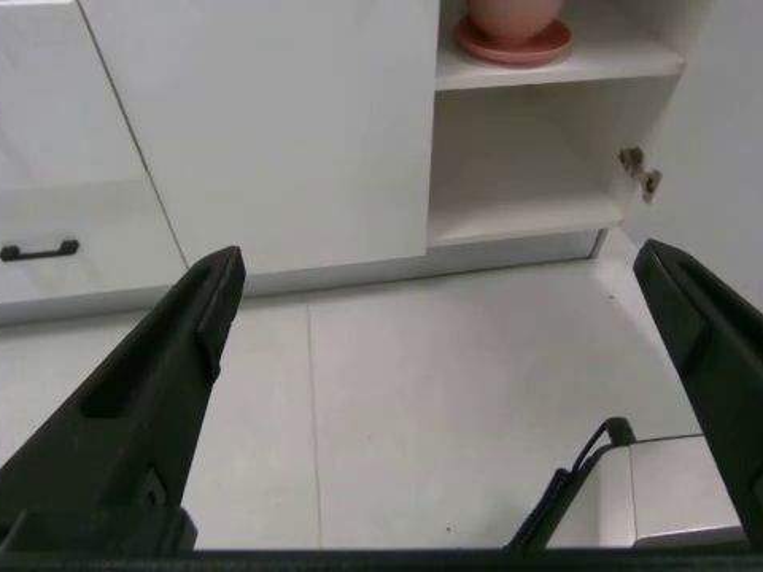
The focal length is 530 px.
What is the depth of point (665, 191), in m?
0.840
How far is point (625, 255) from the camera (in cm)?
103.8
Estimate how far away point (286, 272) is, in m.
0.914
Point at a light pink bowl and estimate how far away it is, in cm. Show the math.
Location: (506, 26)
Edge pixels: (476, 22), (550, 22)
Size in the image = 550 - 476 = 74 px
Physical size ~ 10.4 cm
Distance = focal length * physical size / size in the image = 530 * 10.4 / 74 = 74.5 cm
